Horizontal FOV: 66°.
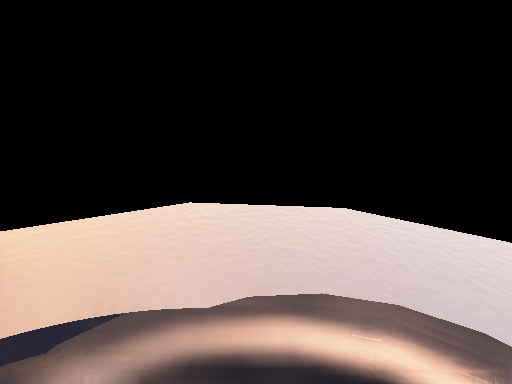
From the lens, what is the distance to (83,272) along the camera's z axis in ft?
0.07

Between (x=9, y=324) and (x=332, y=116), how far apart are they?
2.6 cm

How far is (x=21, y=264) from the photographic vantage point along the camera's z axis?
0.071ft

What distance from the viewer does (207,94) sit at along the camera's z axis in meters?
0.03

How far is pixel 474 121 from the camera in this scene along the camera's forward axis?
0.095ft

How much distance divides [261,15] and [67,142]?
0.054ft

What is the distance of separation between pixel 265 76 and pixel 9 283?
2.2cm

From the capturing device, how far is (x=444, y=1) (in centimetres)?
2.8

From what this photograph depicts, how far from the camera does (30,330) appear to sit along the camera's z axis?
0.02 m

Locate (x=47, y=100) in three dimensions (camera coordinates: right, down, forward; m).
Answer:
(-0.013, -0.006, 0.025)

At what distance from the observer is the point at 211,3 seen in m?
0.03

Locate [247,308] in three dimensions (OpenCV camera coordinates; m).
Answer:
(-0.001, 0.012, 0.041)

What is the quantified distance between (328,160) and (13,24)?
0.02 m

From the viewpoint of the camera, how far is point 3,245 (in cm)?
2.3

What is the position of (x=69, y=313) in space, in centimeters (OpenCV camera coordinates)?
(-0.9, 0.6, 1.8)

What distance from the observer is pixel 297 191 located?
1.33 inches

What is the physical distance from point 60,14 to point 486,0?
0.091 feet
